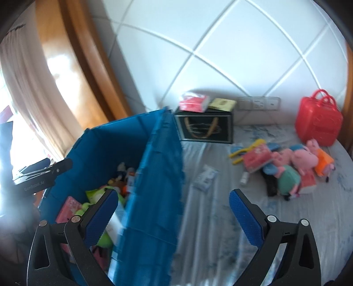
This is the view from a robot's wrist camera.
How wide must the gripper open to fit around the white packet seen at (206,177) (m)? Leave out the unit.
0.065

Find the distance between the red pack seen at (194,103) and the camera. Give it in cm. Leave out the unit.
56.1

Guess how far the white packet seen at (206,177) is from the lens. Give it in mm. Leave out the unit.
531

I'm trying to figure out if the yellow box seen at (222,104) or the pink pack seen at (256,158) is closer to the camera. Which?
pink pack

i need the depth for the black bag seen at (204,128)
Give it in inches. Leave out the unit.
25.0

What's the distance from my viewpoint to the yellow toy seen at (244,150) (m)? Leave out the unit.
0.562

